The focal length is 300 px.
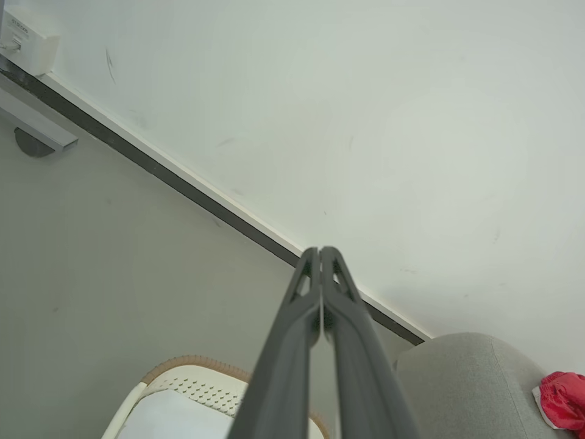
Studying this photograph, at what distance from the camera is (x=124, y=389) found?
44.2 cm

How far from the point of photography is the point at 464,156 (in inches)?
23.22

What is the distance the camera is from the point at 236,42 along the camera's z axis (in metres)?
0.55

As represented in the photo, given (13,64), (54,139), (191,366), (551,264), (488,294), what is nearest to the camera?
(191,366)

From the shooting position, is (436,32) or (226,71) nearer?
(436,32)

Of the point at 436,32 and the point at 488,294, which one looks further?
the point at 488,294

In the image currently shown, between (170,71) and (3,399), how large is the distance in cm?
58.3

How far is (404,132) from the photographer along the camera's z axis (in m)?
0.59

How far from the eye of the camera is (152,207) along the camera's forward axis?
2.261ft

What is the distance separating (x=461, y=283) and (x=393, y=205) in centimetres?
32.8

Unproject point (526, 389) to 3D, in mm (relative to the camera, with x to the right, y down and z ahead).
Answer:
(416, 303, 466)

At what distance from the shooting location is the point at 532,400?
1.480 ft

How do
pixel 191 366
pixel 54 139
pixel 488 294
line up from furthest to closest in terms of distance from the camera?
pixel 488 294 → pixel 54 139 → pixel 191 366

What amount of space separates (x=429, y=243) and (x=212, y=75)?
2.039 feet

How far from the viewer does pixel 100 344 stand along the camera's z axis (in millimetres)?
462

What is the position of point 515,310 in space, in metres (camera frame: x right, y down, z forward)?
(0.659, 0.266, 0.798)

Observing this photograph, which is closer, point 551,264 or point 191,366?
point 191,366

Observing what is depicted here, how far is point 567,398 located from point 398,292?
0.45 meters

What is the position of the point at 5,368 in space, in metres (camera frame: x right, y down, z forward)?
(-0.375, 0.194, 0.380)

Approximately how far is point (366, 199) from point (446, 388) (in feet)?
1.38

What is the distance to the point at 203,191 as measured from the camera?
2.425ft

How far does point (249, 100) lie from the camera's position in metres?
0.61

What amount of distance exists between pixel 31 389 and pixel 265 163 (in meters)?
0.54
